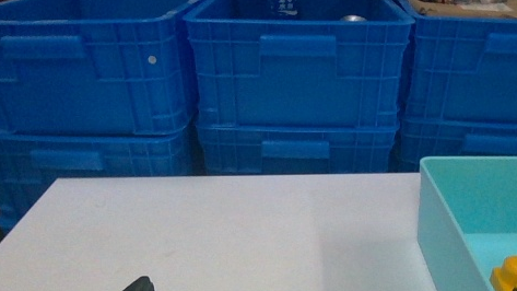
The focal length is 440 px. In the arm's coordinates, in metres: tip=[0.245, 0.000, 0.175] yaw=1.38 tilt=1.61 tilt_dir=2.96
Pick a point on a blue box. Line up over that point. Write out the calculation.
Blue box: at (457, 249)
Going straight down, the gripper lands: below the picture
Offset right in the picture ≈ 0.119 m
Offset up in the picture ≈ 0.217 m
Picture right, in the arm's axes = (cos(yaw), sin(yaw)) = (cos(1.38), sin(1.38)) = (0.190, 0.982)
Picture up, in the arm's axes = (-sin(yaw), cos(yaw)) = (-0.982, 0.190)
Move = offset right × picture right + offset up × picture up = 0.119 × (0.190, 0.982) + 0.217 × (-0.982, 0.190) = (-0.190, 0.158) m
New position = tip + move = (0.245, 0.000) + (-0.190, 0.158) = (0.055, 0.158) m
Distance to move = √((-0.190)² + 0.158²) = 0.247 m
Lined up to begin with (within 0.02 m)? 0.247 ≥ 0.02, so no
